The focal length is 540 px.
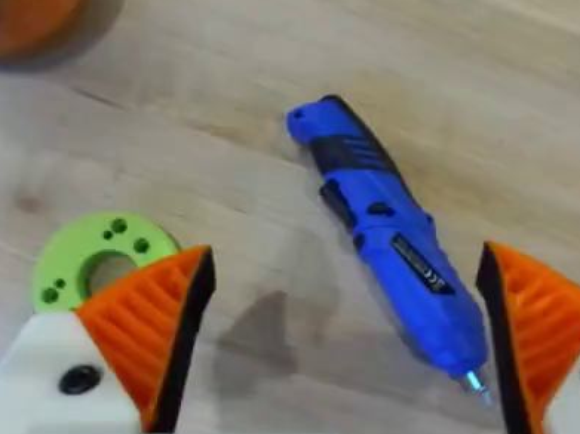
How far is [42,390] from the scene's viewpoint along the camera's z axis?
13.4 cm

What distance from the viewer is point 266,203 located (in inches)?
14.91

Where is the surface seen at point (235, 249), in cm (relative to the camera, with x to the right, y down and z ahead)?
(-3.6, 2.2, 37.1)

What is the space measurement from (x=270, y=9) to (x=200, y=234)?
17.9 cm

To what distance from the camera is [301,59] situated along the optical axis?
1.330ft

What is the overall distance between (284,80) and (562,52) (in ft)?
0.733

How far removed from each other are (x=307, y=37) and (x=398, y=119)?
0.301ft

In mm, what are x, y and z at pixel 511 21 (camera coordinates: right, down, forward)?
(176, -156, 422)

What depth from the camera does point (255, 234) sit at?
373 millimetres

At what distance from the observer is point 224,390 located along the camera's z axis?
349mm

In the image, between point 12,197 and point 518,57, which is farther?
point 518,57

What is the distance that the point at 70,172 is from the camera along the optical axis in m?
0.379

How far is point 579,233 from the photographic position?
0.381 metres

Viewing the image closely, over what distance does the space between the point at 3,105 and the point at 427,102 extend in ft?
0.976

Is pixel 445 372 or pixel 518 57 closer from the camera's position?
pixel 445 372

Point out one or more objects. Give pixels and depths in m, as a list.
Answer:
- screwdriver (396, 259): 0.332 m

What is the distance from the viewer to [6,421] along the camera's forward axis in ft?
0.412
